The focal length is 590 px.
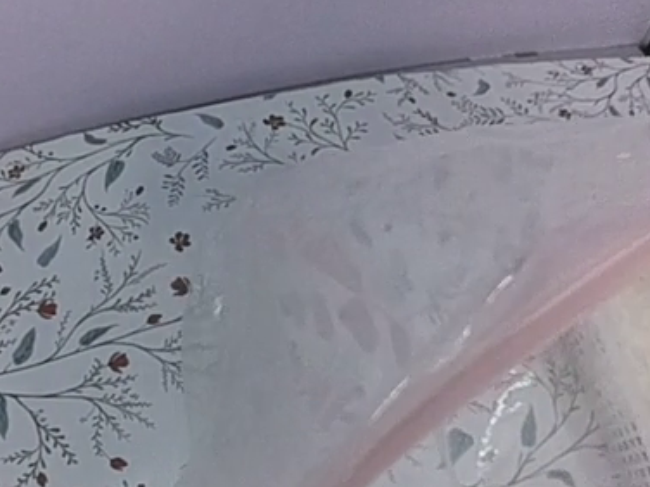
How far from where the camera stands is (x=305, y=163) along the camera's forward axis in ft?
1.635

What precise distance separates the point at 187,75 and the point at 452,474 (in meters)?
0.397

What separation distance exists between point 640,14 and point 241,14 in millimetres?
500

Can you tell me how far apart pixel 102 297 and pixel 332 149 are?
0.762 ft

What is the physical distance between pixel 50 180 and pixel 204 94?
16.3cm

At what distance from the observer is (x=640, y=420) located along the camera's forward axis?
325 mm

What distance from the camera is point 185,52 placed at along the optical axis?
19.14 inches

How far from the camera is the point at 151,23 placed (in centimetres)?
44.7

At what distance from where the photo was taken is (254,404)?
35.7 cm

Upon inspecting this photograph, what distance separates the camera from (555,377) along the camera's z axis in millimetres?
419

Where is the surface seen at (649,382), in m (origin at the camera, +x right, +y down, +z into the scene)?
(0.224, 0.088, 0.355)

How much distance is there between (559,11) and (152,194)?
475 mm

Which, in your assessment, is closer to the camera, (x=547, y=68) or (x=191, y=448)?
(x=191, y=448)

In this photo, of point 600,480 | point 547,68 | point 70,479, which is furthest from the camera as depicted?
point 547,68

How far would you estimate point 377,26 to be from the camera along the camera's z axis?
53.8 centimetres

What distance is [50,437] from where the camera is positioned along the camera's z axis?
363 mm

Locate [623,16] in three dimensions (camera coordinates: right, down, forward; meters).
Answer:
(0.369, -0.279, 0.629)

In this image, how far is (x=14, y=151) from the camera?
486 millimetres

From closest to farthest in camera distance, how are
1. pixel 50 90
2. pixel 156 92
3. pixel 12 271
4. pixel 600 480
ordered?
1. pixel 600 480
2. pixel 12 271
3. pixel 50 90
4. pixel 156 92

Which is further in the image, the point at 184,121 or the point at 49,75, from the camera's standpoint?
the point at 184,121

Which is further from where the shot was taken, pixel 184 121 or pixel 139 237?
pixel 184 121

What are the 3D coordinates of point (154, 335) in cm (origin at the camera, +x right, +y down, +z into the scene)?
(-12.3, 6.7, 41.1)

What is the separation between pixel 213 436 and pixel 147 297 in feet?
0.399
